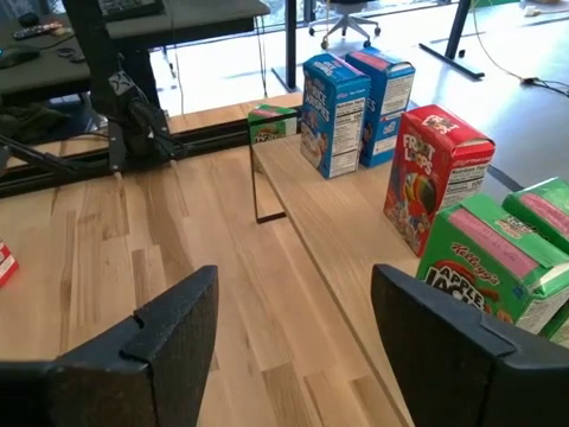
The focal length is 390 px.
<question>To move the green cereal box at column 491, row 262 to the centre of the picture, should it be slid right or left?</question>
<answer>left</answer>
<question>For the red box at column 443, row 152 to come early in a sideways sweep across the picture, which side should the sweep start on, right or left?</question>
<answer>right</answer>
